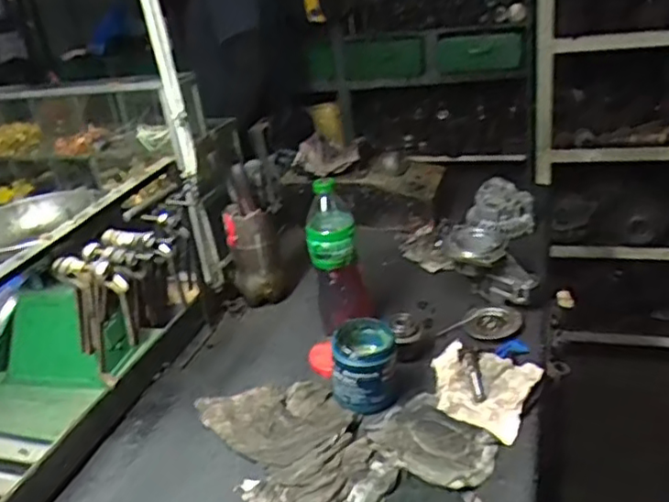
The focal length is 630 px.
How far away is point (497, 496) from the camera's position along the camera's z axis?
2.501 feet

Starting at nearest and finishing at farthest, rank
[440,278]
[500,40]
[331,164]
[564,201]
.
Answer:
[440,278] < [331,164] < [564,201] < [500,40]

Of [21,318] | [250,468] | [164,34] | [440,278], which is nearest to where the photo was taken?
[250,468]

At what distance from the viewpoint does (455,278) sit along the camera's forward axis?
120.5 cm

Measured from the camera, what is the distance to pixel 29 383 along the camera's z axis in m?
1.12

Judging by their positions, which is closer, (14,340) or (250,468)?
(250,468)

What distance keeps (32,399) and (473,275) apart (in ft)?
2.66

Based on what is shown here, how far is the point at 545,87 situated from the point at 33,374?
168.8cm

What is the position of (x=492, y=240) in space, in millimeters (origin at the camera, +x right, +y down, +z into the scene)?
(284, -19, 1131)

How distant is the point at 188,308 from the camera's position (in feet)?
3.63

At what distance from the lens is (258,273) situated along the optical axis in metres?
1.18

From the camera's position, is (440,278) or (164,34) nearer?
(164,34)

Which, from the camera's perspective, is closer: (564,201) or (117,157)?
(117,157)

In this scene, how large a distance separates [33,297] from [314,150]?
0.68 m

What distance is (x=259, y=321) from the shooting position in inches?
46.80

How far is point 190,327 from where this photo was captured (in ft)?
3.67

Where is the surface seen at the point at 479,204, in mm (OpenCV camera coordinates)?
(329, -105, 1425)

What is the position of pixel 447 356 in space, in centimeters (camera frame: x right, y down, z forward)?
(17.7, 16.5, 98.2)

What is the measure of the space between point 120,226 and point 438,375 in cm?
51.7

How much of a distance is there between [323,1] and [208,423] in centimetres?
182.4

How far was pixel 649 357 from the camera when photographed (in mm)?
2272

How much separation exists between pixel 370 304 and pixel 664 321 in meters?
1.64

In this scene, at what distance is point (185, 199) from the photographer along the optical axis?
1.07 m
